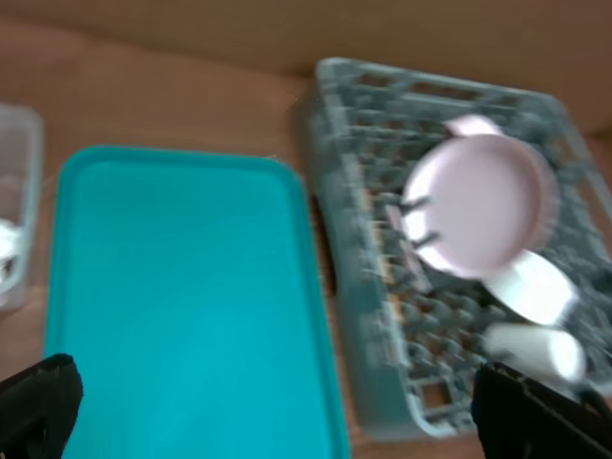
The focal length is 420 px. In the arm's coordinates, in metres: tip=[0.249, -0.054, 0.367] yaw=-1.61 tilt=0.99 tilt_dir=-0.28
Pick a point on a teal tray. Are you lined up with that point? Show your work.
Teal tray: at (188, 323)
Spot straight below the gripper: (141, 433)
Gap right in the picture ≈ 0.033 m
Gap up in the picture ≈ 0.112 m
Picture right, in the arm's axes = (cos(yaw), sin(yaw)) = (cos(-1.61), sin(-1.61)) = (-0.039, -0.999)
Picture up, in the arm's axes = (-sin(yaw), cos(yaw)) = (0.999, -0.039)
Move = gap right * picture right + gap up * picture up = 0.033 * (-0.039, -0.999) + 0.112 * (0.999, -0.039) = (0.111, -0.037) m
Goal = tip + move = (0.249, -0.054) + (0.111, -0.037) = (0.360, -0.091) m
Length of the move = sqrt(0.111^2 + (-0.037)^2) = 0.117 m
Lined up (within 0.02 m)? 0.117 >= 0.02, so no
